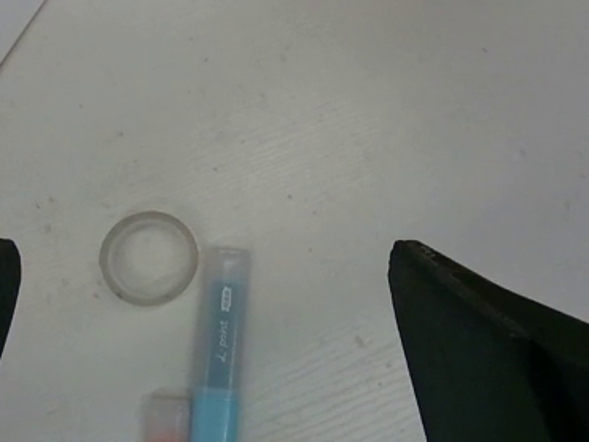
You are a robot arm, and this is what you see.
(1) is the orange-pink highlighter at pixel 167,412 on the gripper's right side
Solution: nope
(2) Measure how far the blue highlighter at pixel 228,266 is from the gripper's fingertips. Measure in inches. No need to be exact. Answer in a sentence.
Solution: Distance is 7 inches.
